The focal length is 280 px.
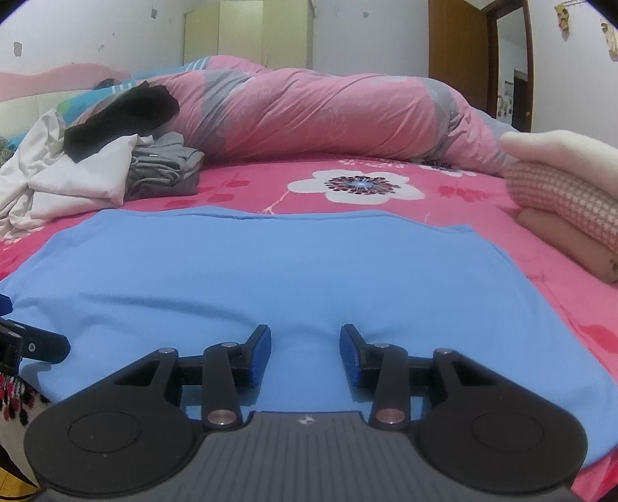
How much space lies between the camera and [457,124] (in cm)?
72.1

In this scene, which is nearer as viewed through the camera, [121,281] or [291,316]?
[291,316]

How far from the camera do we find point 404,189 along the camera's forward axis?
1.657ft

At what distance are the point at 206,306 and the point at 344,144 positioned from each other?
2.108 ft

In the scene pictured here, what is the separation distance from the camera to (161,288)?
0.185m

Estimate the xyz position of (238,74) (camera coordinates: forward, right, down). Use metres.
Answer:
(0.624, -0.177, -0.499)

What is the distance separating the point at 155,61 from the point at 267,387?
7.530ft

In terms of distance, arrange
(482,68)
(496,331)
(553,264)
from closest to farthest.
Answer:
(496,331) < (553,264) < (482,68)

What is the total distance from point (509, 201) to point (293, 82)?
57.9cm

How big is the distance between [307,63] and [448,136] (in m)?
1.689

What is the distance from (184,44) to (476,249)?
2599 mm

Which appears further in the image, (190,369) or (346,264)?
(346,264)

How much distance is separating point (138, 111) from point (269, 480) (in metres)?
0.717

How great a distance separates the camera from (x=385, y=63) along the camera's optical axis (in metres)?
1.987

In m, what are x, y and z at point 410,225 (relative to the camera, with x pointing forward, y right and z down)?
(0.280, 0.106, -0.040)

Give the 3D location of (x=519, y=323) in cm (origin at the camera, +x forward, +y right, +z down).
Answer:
(14.5, 13.5, 3.7)

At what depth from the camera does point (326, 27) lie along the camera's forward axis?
1.900m

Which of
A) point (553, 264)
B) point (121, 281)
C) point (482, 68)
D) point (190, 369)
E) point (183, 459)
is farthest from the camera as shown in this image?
point (482, 68)

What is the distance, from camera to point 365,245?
244 millimetres

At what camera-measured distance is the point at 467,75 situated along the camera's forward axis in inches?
69.66

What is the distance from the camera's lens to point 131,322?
0.502ft

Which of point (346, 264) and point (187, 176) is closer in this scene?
point (346, 264)

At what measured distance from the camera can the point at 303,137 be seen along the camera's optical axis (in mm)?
667
